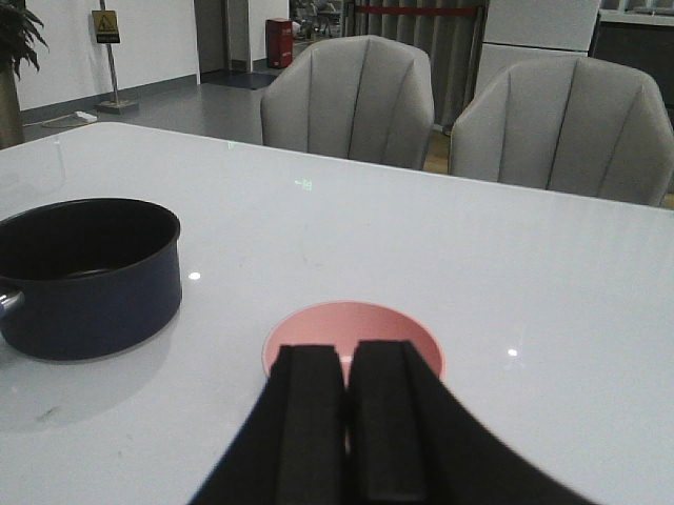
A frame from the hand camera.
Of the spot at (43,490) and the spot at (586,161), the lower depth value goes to the spot at (43,490).
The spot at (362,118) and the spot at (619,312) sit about 99.6 cm from each other.
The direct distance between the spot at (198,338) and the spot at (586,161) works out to 105.2 cm.
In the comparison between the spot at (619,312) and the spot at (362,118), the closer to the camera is the spot at (619,312).
